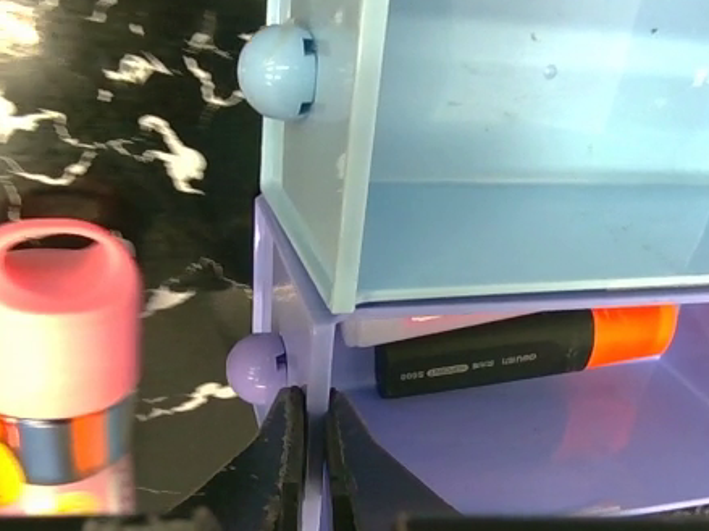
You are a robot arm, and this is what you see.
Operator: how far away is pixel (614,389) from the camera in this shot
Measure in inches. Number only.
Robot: 8.6
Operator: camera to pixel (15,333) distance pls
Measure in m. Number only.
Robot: 0.135
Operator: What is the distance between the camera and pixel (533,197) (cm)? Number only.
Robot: 18.2
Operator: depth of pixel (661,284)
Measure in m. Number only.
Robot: 0.140
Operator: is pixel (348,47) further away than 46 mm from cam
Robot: yes
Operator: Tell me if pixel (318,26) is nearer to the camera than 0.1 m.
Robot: no
